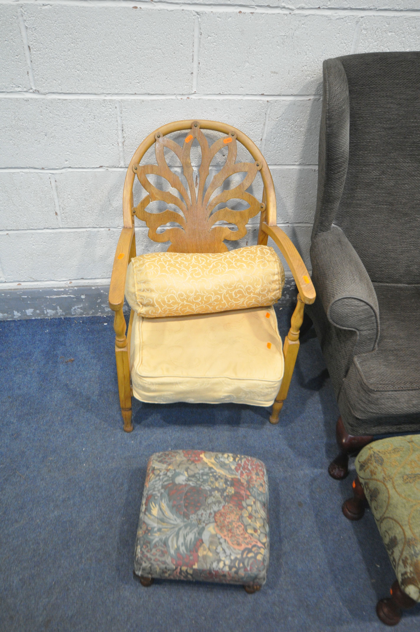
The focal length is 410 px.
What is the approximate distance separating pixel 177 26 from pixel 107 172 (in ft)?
1.79

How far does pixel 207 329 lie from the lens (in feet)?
4.51

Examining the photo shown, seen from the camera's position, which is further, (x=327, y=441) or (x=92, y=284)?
(x=92, y=284)

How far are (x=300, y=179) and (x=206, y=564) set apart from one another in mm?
1411

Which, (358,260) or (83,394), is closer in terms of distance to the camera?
(358,260)

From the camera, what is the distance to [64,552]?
3.93 ft

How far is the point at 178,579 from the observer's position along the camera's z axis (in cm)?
109

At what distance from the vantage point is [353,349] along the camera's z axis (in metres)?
1.27

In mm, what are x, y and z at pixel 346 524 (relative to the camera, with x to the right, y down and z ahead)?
(432, 662, 1300)

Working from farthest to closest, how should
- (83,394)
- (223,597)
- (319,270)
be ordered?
(83,394) > (319,270) > (223,597)

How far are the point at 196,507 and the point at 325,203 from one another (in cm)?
105

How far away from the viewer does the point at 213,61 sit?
1395 millimetres

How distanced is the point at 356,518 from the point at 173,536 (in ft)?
2.02

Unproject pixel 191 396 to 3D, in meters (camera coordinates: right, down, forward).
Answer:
(-0.06, 0.25, 1.28)

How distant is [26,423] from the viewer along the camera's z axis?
4.95 ft

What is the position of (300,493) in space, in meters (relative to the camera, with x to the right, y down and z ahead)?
(0.30, 0.59, 1.37)

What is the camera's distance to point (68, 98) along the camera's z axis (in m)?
1.42

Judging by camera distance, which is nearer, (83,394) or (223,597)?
(223,597)

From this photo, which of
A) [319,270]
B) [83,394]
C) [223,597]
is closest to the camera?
[223,597]

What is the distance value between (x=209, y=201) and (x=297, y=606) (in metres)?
1.35

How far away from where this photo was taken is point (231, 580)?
3.42 feet

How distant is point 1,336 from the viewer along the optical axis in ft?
6.02

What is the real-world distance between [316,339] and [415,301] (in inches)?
21.2
